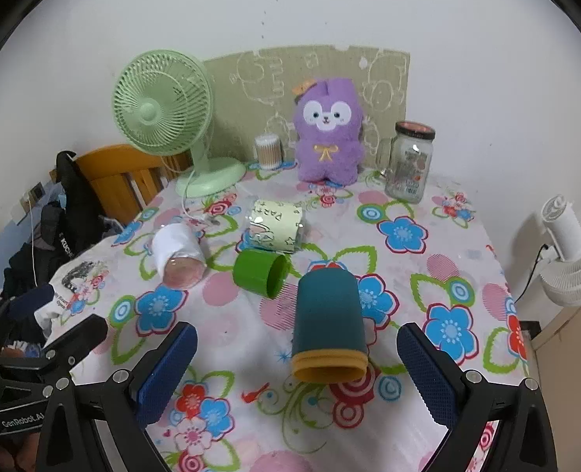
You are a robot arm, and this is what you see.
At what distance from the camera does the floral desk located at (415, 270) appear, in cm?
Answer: approx. 29.3 centimeters
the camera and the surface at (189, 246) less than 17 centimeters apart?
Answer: no
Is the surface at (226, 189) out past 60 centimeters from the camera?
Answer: no
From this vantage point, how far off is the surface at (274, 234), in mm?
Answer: approx. 305 millimeters
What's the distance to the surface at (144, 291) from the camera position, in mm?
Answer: approx. 303 millimeters
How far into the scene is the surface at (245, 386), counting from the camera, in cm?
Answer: approx. 20.0 centimeters
